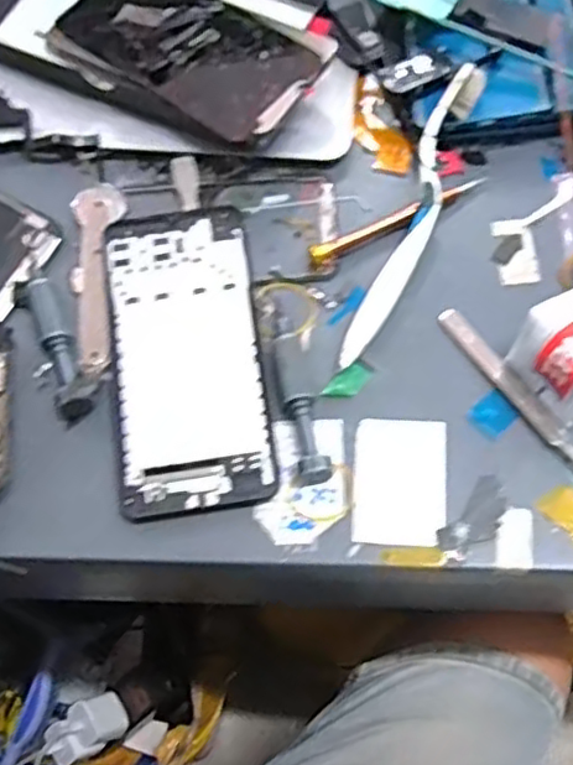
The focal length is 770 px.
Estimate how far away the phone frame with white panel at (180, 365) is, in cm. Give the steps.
Opposite edges: (164, 214), (204, 512)
Physical span ≈ 14.7 cm
Span in pixels = √((204 − 164)² + (512 − 214)²) = 301 px
Distance from the camera = focal length × physical span / span in pixels = 770 × 14.7 / 301 = 37.6 cm
